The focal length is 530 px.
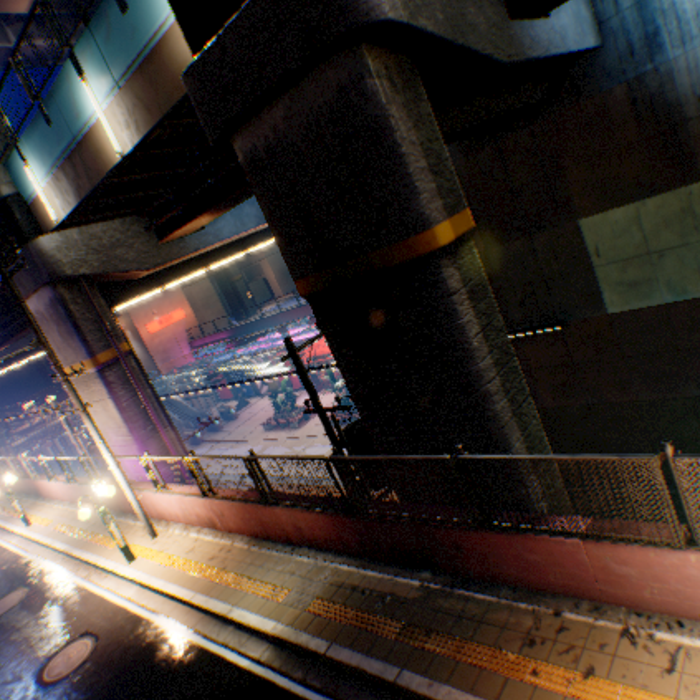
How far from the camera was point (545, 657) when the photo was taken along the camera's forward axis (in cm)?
657

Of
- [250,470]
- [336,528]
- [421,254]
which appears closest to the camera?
[421,254]

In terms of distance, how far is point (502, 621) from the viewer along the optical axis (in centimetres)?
733

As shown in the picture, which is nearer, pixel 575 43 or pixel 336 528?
pixel 336 528

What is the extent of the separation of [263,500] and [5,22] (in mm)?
35393

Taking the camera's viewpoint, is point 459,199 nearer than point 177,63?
Yes

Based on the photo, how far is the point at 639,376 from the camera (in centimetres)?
1687

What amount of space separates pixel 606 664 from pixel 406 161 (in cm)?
690

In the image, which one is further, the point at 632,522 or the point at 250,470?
the point at 250,470

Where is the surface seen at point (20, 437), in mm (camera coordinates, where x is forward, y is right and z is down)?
(46152, -29972, 7986)

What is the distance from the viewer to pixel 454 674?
6.83 m

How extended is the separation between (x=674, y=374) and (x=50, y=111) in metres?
19.1

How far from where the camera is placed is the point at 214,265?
76.5ft

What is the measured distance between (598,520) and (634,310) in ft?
37.8

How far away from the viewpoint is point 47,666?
1100 cm

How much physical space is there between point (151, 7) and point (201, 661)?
483 inches

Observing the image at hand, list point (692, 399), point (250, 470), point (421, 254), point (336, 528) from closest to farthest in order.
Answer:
point (421, 254), point (336, 528), point (250, 470), point (692, 399)

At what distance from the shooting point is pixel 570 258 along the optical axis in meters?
16.5

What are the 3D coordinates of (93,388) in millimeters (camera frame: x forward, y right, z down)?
(18569, -9310, 1387)

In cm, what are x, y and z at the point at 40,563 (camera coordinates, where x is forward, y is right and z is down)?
(1675, -1023, 704)

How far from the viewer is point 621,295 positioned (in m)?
16.1

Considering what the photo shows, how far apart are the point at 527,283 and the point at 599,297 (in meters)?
2.19

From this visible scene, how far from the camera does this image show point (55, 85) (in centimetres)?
1306
